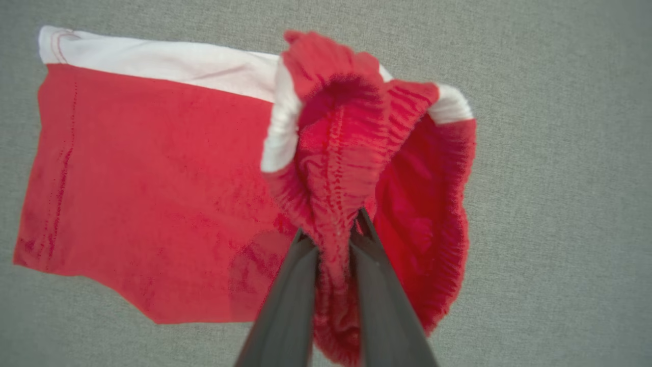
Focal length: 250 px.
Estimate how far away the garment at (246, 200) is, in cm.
17.3
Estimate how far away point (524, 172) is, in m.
0.194
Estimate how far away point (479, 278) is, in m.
0.191
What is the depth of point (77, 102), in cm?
16.0
